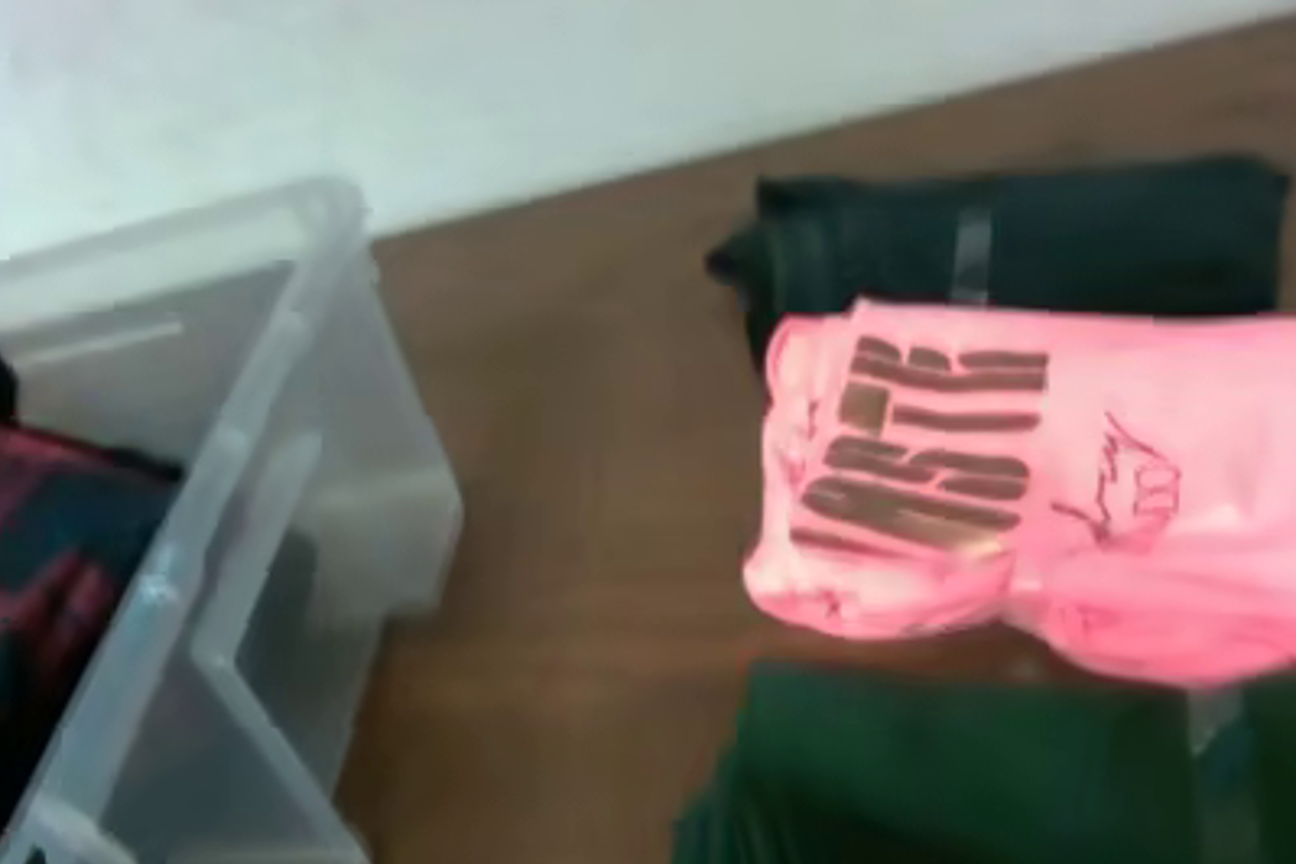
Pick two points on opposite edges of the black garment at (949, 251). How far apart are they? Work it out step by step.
True size: about 22.0 cm
Edges: (714, 275), (1286, 219)
Size in pixels = sqrt((1286 - 714)^2 + (275 - 219)^2) = 575 px
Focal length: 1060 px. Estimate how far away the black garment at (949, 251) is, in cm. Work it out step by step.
Distance = focal length * true size / size in pixels = 1060 * 22.0 / 575 = 40.6 cm
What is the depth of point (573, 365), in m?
0.481
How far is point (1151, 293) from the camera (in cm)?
35.9
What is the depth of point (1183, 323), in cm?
33.9
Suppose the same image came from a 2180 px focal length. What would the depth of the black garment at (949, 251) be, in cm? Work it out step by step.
Distance = focal length * true size / size in pixels = 2180 * 22.0 / 575 = 83.4 cm
